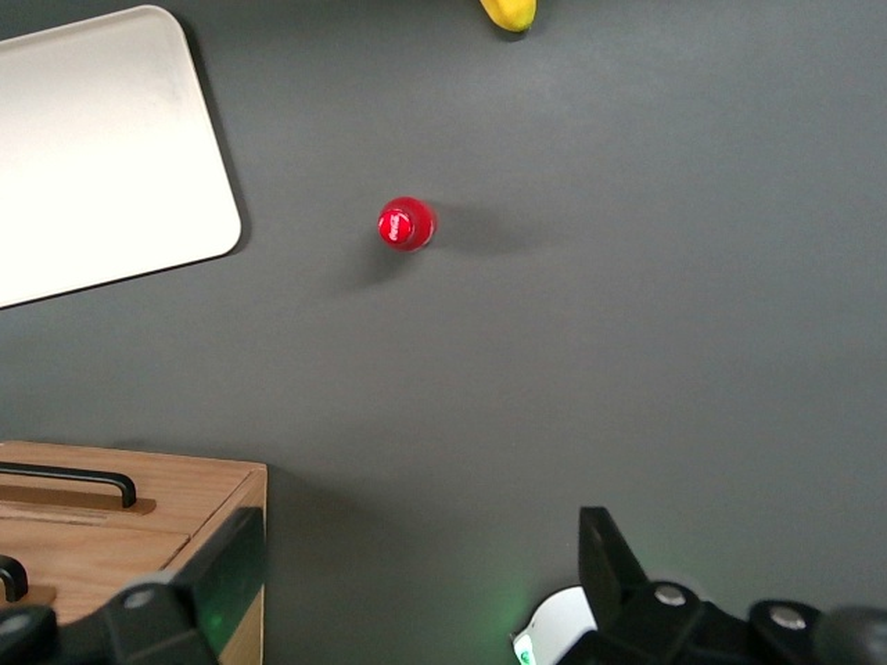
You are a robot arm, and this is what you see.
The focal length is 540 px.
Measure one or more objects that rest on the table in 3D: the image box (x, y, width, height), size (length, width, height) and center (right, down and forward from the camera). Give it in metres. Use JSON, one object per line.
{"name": "red bottle", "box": [378, 197, 59, 55], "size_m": [0.045, 0.042, 0.189], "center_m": [-0.029, -0.105, 0.518]}

